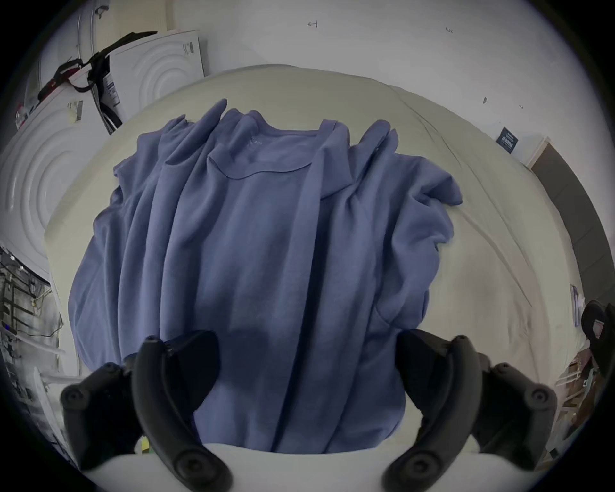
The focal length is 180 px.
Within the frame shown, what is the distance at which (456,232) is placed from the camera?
0.14 m

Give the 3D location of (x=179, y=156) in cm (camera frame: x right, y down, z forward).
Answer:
(-12.0, -8.5, 12.9)

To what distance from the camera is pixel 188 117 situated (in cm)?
23.6

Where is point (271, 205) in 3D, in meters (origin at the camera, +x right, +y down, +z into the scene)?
(-0.024, -0.028, 0.118)

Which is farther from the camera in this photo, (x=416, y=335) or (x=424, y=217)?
(x=424, y=217)

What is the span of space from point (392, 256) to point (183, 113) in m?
0.45

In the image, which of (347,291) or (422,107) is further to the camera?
(422,107)

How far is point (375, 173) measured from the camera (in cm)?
13.0

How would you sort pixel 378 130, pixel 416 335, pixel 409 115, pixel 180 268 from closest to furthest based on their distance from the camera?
1. pixel 416 335
2. pixel 180 268
3. pixel 378 130
4. pixel 409 115

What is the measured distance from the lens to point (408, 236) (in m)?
0.11

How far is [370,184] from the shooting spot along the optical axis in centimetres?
12.6

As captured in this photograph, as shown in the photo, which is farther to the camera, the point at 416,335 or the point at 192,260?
the point at 192,260

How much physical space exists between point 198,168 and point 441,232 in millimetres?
204

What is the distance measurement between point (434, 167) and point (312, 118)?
182 millimetres

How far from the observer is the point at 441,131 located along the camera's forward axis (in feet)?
0.92

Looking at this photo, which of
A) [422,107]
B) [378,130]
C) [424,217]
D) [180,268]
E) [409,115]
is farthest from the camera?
[422,107]

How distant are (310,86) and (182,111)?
0.30m

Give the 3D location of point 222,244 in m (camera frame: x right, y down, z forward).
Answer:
(-0.054, -0.001, 0.107)

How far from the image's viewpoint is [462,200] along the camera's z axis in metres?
0.17

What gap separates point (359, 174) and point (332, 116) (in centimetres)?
17.3

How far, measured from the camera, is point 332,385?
76mm

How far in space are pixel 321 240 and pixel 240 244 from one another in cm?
5.0

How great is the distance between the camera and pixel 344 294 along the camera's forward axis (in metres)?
0.09
